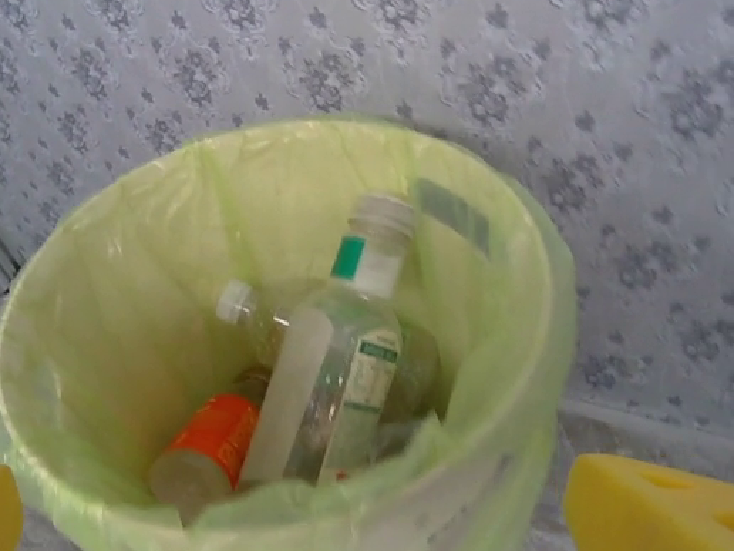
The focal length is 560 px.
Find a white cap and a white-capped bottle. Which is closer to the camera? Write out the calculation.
White cap: at (229, 309), depth: about 42.0 cm
White-capped bottle: at (333, 373), depth: about 32.0 cm
Depths: 32.0 < 42.0
Closer: white-capped bottle
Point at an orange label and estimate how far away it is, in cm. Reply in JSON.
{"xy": [219, 430], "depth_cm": 37.3}
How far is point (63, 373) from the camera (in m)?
0.302
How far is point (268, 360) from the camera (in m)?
0.435
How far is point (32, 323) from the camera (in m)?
0.286
